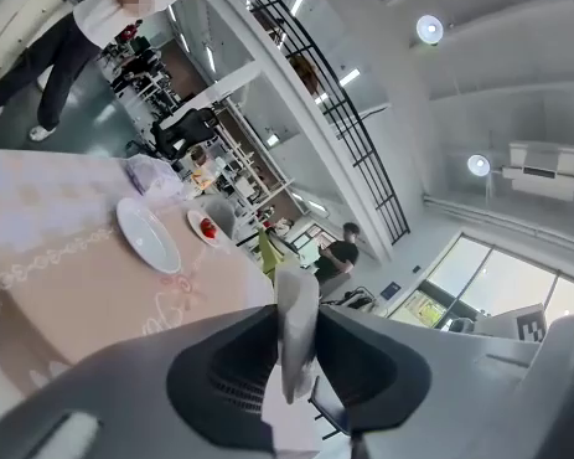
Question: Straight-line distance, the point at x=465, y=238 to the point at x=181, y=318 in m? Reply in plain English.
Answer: Straight line: 5.75 m.

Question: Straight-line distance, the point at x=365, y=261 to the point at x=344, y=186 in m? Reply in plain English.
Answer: Straight line: 2.44 m.

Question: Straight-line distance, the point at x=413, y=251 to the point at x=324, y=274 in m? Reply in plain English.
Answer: Straight line: 3.32 m.

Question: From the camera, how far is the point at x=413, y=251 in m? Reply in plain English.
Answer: About 4.25 m.

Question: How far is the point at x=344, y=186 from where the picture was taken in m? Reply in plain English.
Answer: Estimated at 3.61 m.

